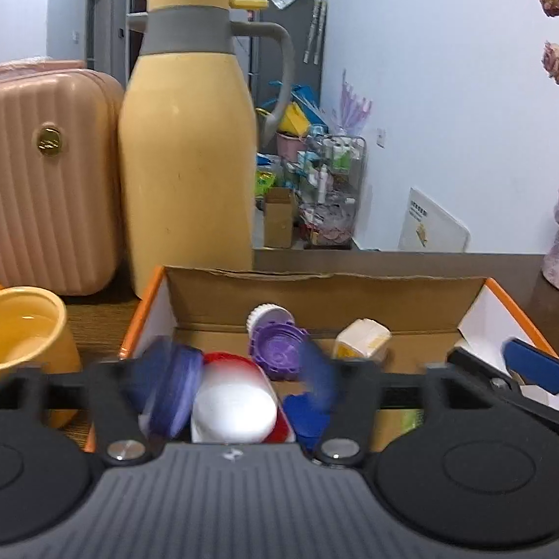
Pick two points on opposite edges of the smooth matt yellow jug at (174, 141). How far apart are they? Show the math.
Real size ≈ 13.5 cm
Edges: (118, 134), (257, 153)
Size in the image = sqrt((257 - 118)^2 + (153 - 134)^2) = 140 px
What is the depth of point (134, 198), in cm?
33.6
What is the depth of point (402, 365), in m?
0.306
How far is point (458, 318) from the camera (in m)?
0.337
